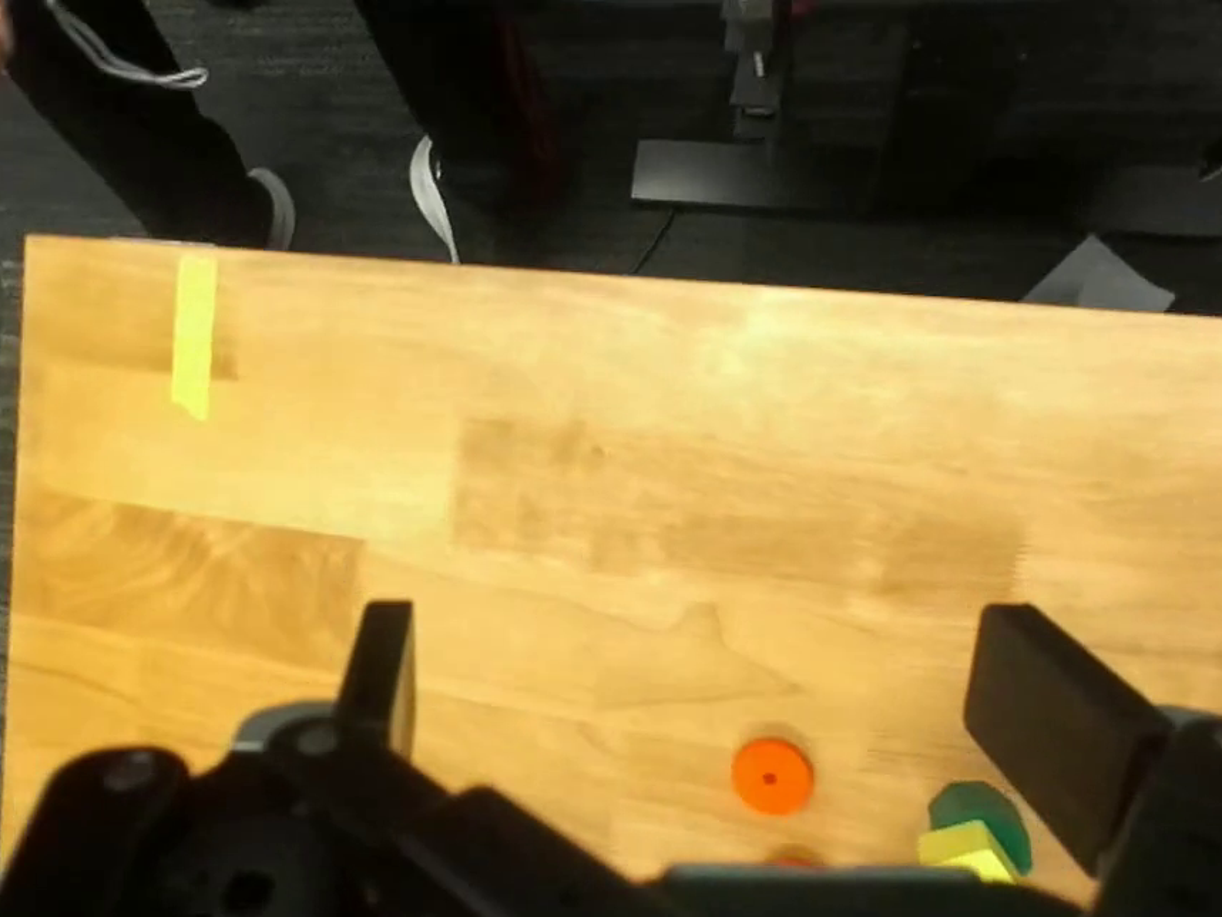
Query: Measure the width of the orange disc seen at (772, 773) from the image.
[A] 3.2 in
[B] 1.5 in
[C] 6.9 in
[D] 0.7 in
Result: B
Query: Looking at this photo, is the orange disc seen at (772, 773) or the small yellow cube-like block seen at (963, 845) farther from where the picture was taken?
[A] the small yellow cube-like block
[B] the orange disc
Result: B
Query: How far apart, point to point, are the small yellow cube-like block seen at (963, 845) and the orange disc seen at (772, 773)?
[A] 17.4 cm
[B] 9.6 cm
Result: B
